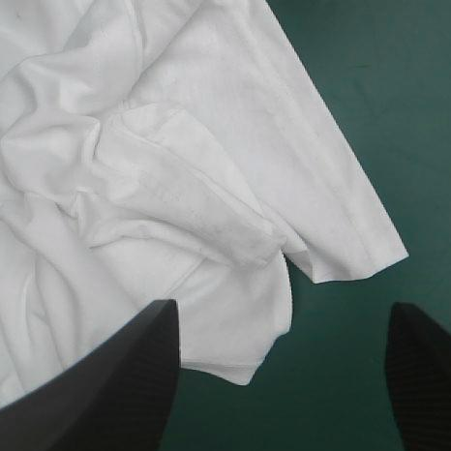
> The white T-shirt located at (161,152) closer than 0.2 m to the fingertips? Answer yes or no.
yes
